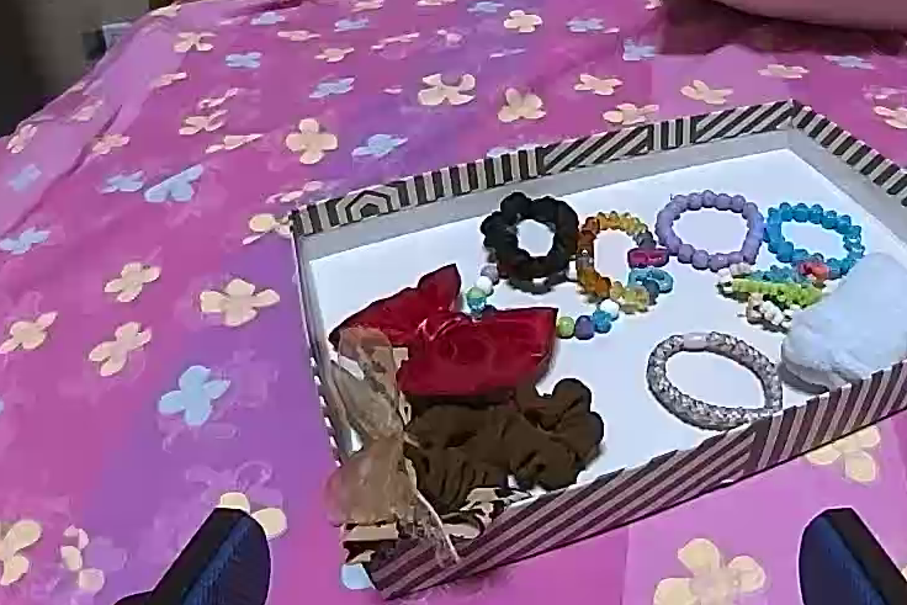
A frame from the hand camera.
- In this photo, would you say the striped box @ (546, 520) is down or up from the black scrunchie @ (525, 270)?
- Down
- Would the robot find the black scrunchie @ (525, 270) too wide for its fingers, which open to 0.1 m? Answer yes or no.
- No
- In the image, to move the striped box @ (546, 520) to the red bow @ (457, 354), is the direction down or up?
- Up
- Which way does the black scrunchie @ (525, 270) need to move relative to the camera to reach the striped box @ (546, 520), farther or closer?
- Closer
